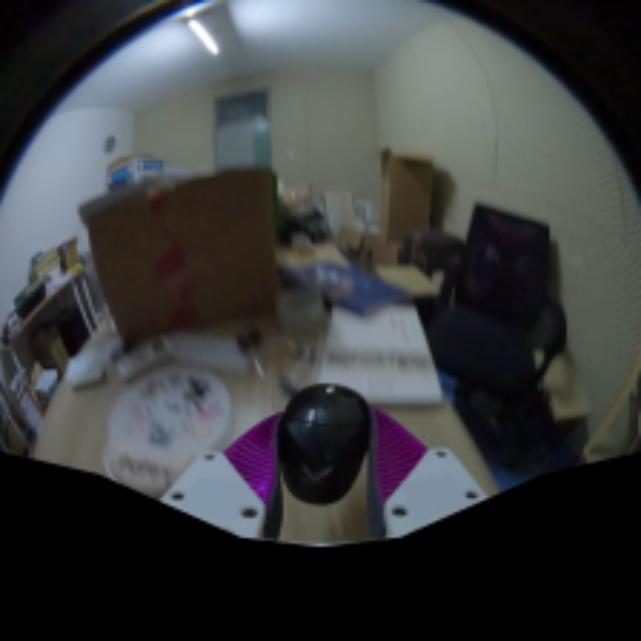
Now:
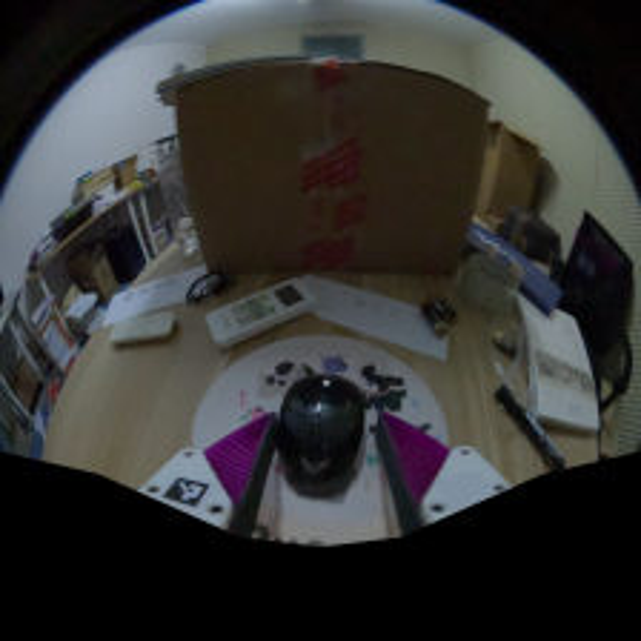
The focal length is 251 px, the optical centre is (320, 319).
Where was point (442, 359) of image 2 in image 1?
[242, 369]
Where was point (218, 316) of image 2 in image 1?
[123, 363]
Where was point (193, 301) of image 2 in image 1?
[113, 358]
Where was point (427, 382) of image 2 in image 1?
[227, 383]
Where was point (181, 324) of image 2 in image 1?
[107, 372]
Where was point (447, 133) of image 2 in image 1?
[234, 212]
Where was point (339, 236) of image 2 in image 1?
[185, 303]
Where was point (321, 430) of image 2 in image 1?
moved
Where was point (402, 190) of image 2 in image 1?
[213, 263]
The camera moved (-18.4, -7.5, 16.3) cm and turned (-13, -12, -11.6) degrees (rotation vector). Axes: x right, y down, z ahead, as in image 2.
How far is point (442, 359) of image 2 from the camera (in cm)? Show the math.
Match in image 1: (242, 369)
Lens distortion: too large to triangulate
Depth by eye ≈ 25.6 cm
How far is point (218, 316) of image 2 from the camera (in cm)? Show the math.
Match in image 1: (123, 363)
Lens distortion: too large to triangulate
Depth by eye ≈ 28.6 cm
